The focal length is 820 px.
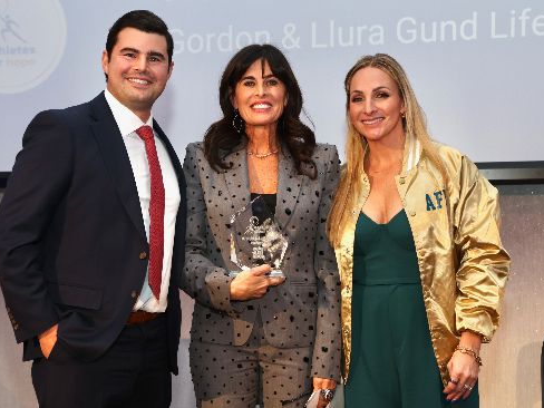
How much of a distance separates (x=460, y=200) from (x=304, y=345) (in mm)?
716

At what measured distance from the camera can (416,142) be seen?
112 inches

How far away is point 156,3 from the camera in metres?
3.88

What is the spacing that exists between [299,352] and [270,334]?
0.35 feet

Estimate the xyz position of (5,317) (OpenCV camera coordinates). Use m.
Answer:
(-1.42, 0.60, 4.33)

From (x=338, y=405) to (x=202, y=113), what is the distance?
166 cm

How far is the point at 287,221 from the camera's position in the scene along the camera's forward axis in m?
2.62

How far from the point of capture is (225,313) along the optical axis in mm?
2593

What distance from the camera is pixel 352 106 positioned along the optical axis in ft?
9.39

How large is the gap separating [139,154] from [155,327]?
0.56 metres

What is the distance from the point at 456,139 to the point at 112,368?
75.0 inches

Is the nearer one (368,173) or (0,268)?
(0,268)

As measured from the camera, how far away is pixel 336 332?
2.59m

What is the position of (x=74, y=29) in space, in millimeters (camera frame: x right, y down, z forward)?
(-960, -846, 3955)

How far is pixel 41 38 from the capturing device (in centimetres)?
397

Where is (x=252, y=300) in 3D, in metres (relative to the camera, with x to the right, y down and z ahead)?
(-0.06, 0.31, 2.61)

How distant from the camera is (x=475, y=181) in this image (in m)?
2.79

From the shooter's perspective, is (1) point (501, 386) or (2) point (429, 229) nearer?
(2) point (429, 229)

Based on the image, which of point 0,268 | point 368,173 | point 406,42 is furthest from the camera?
point 406,42

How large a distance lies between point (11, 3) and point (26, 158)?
1862 millimetres

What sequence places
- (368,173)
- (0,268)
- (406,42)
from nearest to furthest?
(0,268) → (368,173) → (406,42)

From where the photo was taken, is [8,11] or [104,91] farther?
[8,11]

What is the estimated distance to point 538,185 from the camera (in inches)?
151
